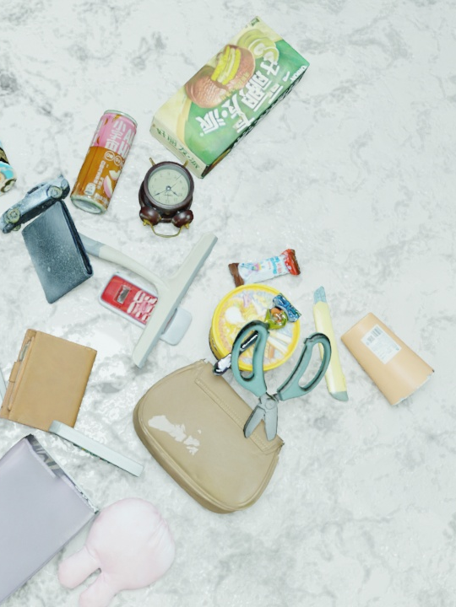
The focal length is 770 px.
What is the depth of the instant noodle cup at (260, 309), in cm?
107.9
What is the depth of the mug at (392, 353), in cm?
111.3
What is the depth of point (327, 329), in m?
1.127
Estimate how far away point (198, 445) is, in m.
1.008
